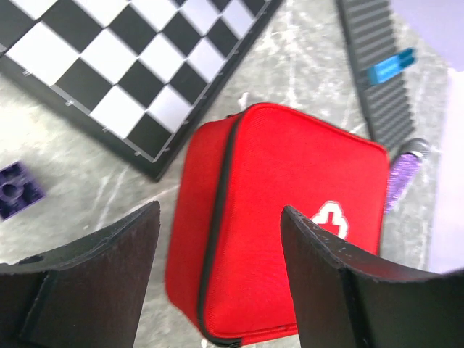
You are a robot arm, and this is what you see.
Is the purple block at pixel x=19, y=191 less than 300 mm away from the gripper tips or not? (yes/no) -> yes
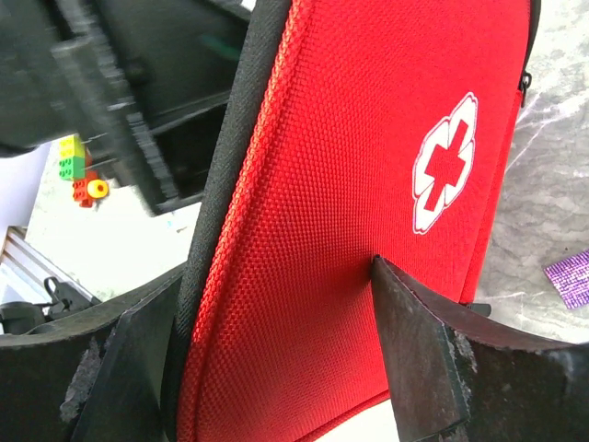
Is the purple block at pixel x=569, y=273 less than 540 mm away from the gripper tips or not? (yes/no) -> yes
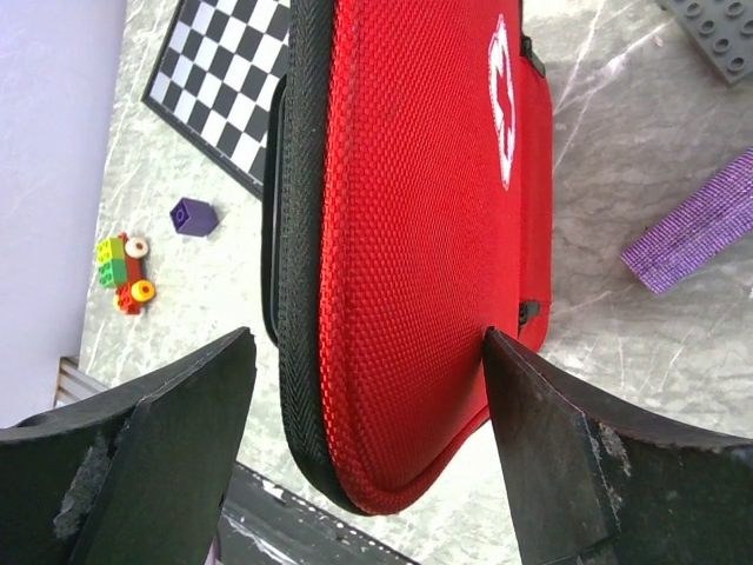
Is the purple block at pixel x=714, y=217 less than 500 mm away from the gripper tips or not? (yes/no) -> yes
